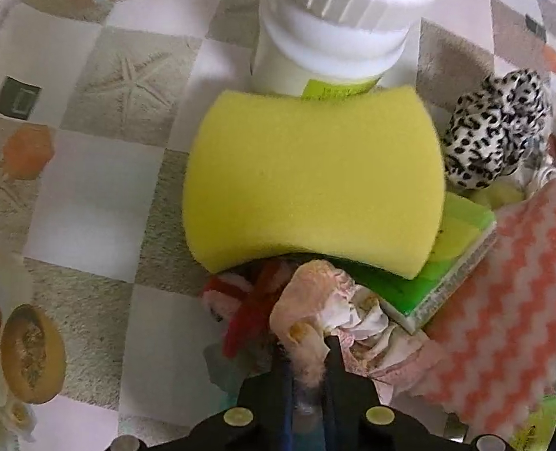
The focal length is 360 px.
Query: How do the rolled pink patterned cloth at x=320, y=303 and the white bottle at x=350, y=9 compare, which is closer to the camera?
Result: the white bottle
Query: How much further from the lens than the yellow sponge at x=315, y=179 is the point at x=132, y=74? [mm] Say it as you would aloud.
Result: forty-four millimetres
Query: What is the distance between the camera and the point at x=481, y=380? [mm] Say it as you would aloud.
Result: one hundred forty-seven millimetres
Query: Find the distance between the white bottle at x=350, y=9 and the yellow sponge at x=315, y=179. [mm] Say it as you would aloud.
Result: sixty-one millimetres
